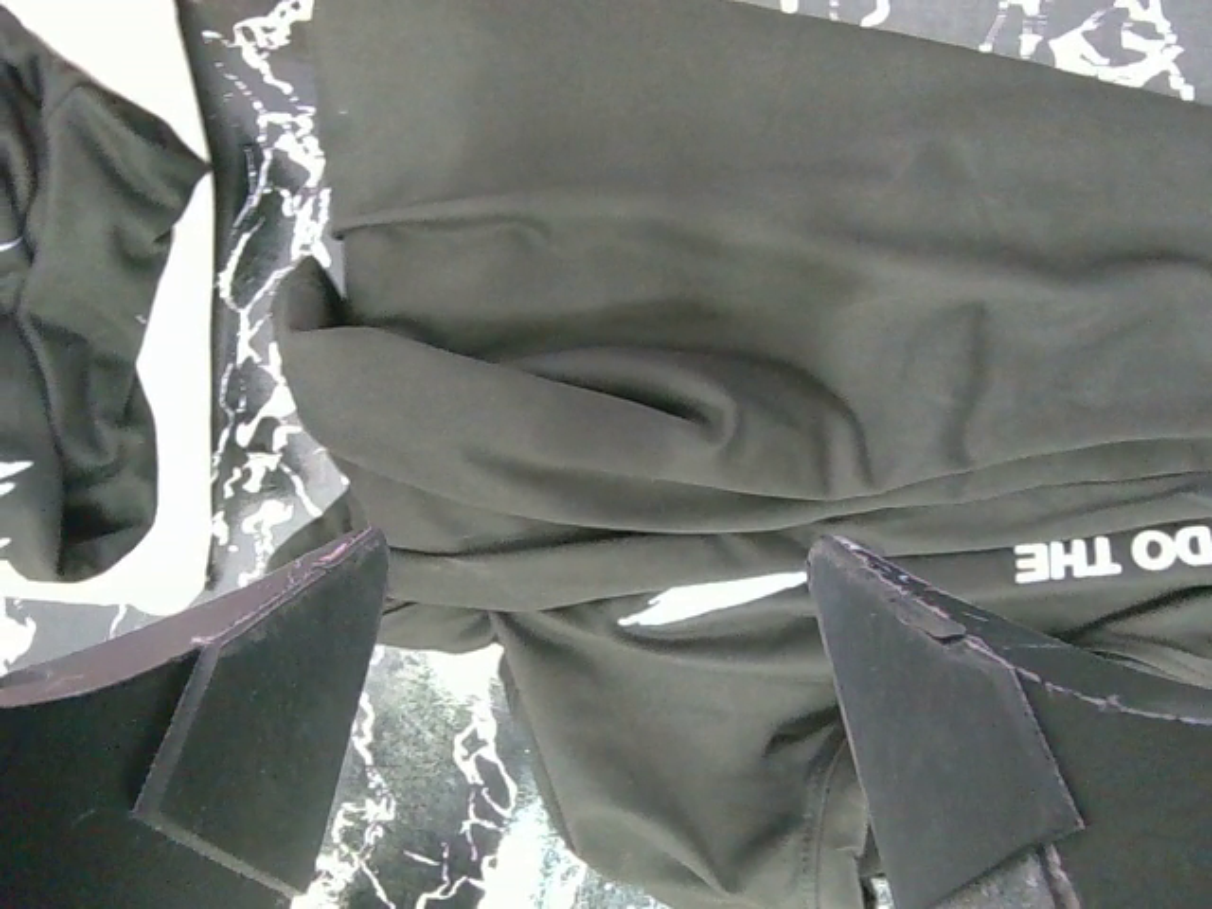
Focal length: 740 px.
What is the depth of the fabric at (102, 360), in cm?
24.6
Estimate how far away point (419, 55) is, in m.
0.265
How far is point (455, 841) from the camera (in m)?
0.323
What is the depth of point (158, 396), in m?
0.287
